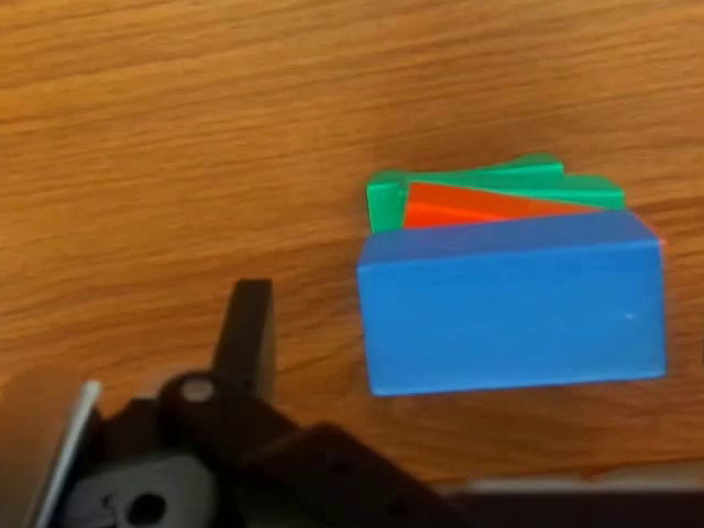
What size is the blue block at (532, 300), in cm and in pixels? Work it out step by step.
Physical size ≈ 6.6 cm
Endpoints: (362, 312), (663, 292)
Size in the image = sqrt((663 - 362)^2 + (312 - 292)^2) = 302 px
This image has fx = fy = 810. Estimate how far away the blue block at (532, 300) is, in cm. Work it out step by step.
Depth = focal length * physical size / size in the image = 810 * 6.6 / 302 = 17.7 cm
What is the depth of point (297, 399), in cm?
30.6
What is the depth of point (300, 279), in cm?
29.6
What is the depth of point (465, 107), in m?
0.28
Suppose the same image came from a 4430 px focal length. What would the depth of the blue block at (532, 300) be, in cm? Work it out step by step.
Depth = focal length * physical size / size in the image = 4430 * 6.6 / 302 = 96.8 cm
